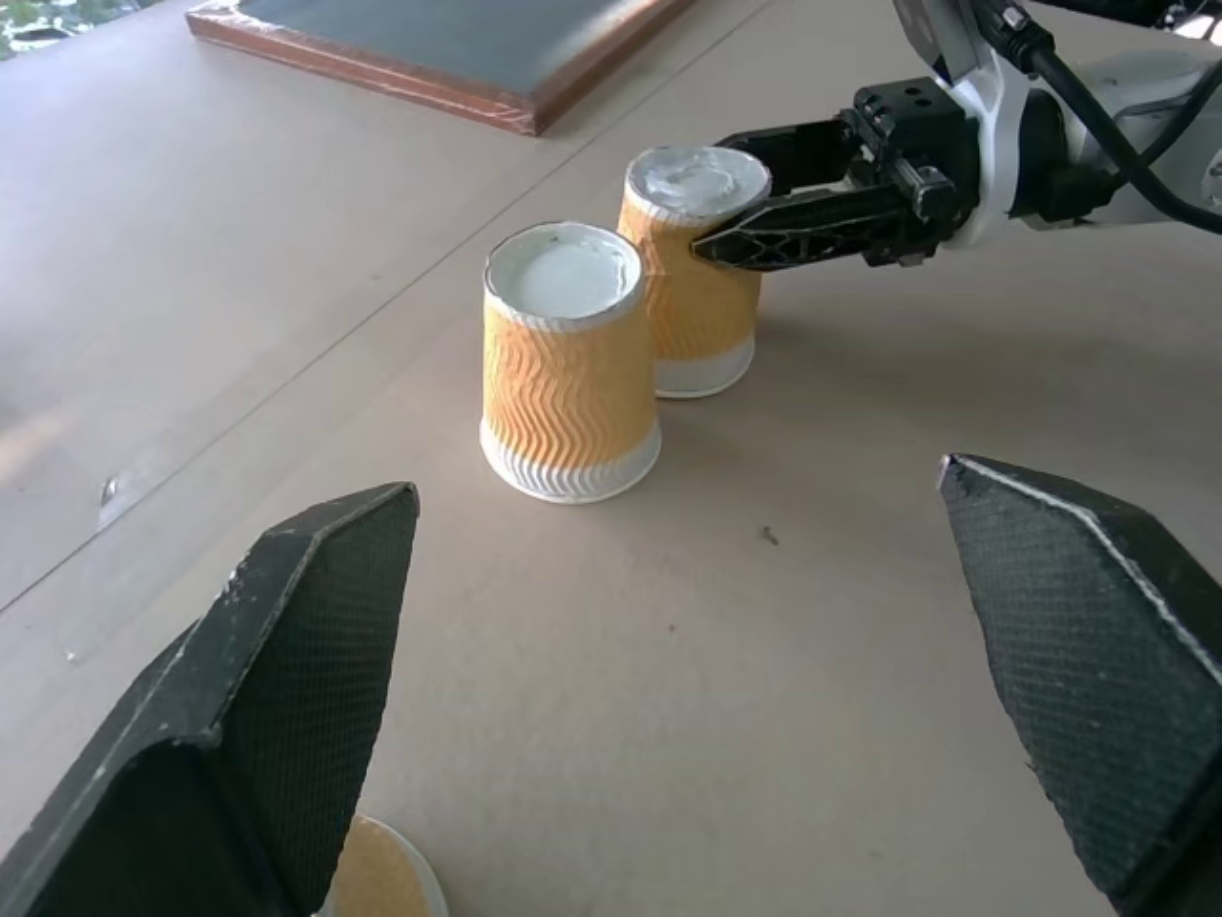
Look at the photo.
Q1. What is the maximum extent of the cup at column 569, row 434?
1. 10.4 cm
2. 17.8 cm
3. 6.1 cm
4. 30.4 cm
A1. 1

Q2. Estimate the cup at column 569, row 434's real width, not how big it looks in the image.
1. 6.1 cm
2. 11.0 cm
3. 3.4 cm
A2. 1

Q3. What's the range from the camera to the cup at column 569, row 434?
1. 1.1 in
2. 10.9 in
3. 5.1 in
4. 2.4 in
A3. 2

